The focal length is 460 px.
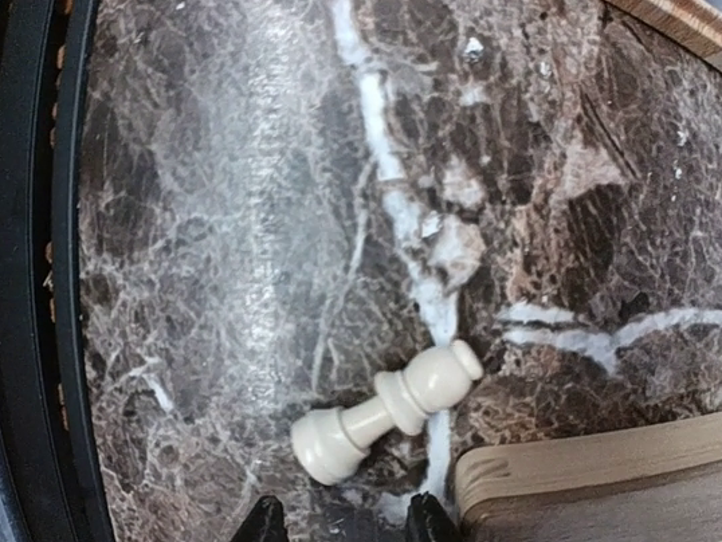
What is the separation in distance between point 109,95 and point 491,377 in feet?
0.39

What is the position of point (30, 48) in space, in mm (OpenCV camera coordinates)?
(-98, -68, 102)

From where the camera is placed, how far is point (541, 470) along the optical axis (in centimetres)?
8.7

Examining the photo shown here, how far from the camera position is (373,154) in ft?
0.32

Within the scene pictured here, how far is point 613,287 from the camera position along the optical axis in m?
0.09

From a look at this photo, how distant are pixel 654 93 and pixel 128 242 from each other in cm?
13.2

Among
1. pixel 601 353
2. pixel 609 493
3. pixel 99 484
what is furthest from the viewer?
pixel 99 484

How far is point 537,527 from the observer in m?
0.08

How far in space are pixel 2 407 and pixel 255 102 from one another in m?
0.13

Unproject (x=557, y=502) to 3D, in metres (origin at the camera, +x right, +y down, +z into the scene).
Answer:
(0.039, 0.045, 0.077)

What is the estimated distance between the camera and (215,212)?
0.335ft

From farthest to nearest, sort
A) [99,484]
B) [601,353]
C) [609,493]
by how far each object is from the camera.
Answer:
1. [99,484]
2. [601,353]
3. [609,493]

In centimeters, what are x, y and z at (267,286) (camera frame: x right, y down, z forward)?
(-2.1, 0.3, 10.3)

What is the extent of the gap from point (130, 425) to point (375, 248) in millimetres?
84

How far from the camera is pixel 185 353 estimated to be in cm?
10.8

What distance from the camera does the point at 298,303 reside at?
103 millimetres

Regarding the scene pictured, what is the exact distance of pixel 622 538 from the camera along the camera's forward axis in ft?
0.25

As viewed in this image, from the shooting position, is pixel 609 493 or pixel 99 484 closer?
pixel 609 493

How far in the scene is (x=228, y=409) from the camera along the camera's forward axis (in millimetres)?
109

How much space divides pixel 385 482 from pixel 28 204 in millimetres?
125

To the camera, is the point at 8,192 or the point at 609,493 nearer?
the point at 609,493

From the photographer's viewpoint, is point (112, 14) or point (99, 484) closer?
point (112, 14)

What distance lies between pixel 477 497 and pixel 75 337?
0.11 meters
